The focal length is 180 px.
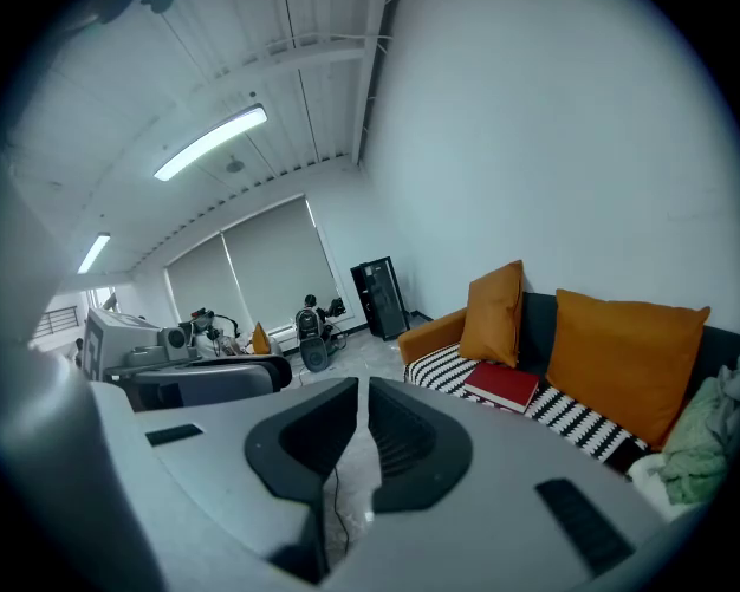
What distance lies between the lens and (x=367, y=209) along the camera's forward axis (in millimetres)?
2649

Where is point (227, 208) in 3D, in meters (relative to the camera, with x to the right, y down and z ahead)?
(-2.432, -1.493, 2.389)

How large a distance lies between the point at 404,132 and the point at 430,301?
178.8 centimetres

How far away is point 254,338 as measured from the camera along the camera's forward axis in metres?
2.25

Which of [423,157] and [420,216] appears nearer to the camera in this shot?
[423,157]

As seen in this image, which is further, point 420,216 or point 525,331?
point 420,216

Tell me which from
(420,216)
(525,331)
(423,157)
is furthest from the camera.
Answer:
(420,216)

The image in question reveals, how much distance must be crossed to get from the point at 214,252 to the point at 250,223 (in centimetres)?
86.1

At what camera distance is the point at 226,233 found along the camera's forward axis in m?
2.56

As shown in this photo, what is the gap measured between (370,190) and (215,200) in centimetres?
255.2

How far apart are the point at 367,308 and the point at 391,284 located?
57.2 centimetres

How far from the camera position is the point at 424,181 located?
1.30m

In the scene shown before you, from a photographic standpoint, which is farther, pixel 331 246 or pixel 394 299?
pixel 331 246

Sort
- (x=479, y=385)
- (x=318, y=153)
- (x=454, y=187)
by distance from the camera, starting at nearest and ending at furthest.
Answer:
(x=479, y=385) → (x=454, y=187) → (x=318, y=153)

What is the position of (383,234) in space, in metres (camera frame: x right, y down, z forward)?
(0.214, -0.966, 2.717)

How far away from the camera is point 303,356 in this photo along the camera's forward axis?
206.1 centimetres

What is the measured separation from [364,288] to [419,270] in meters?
0.74

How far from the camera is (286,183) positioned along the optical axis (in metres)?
2.46

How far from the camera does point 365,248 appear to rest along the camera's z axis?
274.2 cm

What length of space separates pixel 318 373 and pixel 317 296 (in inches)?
51.97

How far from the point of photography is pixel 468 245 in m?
1.12

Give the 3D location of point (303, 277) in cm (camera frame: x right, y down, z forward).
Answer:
(-110.1, -31.1, 283.4)

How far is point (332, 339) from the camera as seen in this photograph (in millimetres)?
2828
